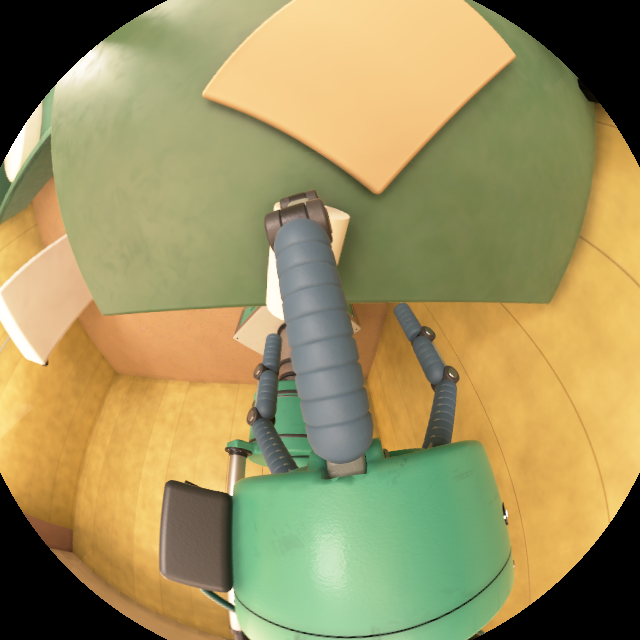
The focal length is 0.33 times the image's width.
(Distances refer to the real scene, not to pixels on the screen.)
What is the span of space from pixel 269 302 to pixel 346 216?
10.7 centimetres

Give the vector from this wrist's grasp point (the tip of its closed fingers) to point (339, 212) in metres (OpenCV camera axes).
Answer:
(0.010, -0.071, -0.004)

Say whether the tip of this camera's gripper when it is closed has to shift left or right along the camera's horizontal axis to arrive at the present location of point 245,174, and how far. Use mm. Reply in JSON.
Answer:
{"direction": "left", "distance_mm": 77}

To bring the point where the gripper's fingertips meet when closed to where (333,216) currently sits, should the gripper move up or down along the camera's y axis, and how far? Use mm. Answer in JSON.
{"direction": "up", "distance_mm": 57}

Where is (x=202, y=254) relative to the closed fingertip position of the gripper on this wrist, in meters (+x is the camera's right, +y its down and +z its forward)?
(-0.140, -0.051, 0.034)

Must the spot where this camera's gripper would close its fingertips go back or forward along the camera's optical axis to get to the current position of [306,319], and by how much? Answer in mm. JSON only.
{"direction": "back", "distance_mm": 130}

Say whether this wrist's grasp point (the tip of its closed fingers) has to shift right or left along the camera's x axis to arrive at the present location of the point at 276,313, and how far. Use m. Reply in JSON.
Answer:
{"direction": "left", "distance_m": 0.049}

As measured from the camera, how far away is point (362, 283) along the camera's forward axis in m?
0.25

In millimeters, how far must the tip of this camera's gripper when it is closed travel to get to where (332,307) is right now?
130

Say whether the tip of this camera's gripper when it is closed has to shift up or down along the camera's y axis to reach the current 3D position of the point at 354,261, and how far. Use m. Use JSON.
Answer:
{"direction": "up", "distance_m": 0.043}

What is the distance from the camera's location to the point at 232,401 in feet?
6.03

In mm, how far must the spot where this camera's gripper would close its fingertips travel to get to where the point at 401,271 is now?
120

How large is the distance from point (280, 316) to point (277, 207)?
9.9 cm

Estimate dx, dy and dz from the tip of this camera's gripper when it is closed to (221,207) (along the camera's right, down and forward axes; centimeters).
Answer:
(-10.6, -9.0, 0.4)

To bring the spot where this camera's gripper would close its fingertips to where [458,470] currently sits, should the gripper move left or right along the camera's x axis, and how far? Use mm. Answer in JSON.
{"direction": "right", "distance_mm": 24}

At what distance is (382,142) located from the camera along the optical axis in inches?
5.34

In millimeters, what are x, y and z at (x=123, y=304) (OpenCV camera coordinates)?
(-311, -24, 236)

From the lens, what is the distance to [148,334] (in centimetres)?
148.9

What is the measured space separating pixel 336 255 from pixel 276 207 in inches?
2.48

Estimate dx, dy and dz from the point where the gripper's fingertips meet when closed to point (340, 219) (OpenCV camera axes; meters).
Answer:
(0.008, -0.052, -0.027)
